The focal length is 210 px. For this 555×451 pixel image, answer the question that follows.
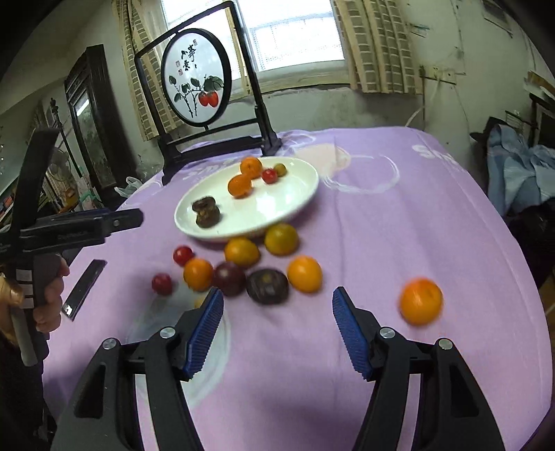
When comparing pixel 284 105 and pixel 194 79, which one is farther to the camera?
pixel 284 105

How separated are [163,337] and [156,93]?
1417 millimetres

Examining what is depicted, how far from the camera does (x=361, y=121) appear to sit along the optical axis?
0.938 meters

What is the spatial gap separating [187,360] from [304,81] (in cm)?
116.5

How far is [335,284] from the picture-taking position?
216 mm

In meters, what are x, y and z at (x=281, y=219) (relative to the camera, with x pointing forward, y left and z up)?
(0.266, -0.003, 0.021)

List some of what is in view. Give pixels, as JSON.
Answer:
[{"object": "plate", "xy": [305, 194]}]

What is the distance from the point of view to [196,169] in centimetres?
58.5

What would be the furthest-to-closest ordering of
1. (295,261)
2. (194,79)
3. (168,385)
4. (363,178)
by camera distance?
(194,79)
(363,178)
(295,261)
(168,385)

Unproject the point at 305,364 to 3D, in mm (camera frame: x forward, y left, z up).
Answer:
(161, -23, -111)

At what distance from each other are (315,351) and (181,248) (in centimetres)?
22.3

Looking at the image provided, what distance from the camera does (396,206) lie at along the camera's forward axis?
27.5 cm

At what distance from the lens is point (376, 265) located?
21.7 cm

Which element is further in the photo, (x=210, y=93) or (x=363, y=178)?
(x=210, y=93)

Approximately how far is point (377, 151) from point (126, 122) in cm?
173.8

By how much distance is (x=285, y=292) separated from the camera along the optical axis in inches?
8.23

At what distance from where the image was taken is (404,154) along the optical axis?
1.220ft

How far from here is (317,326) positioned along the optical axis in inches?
7.35
